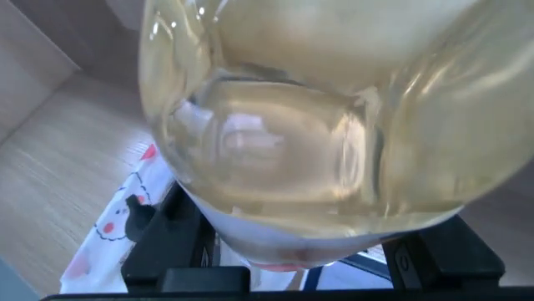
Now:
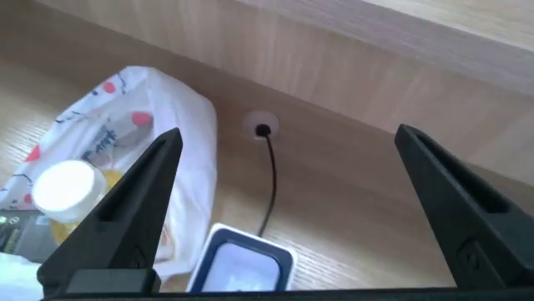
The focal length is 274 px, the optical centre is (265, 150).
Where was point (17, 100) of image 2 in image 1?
[122, 123]
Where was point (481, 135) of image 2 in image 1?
out of view
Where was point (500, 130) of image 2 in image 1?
out of view
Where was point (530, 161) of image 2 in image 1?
out of view
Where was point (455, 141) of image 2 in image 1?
out of view
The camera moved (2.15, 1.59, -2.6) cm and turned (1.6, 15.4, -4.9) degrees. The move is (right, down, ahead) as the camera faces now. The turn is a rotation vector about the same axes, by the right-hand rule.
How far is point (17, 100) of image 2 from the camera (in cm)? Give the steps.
In image 1: (122, 123)
Lens distortion: small
With the camera's turn undone = (122, 123) rotated by (-1.6, -15.4, 4.9) degrees = (14, 108)
Parallax in y = 108 - 100 = 8 px, too small to triangulate
Estimated depth ≈ 42.0 cm
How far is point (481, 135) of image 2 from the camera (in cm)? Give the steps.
In image 1: out of view, so can't triangulate
Estimated depth ≈ 37.0 cm
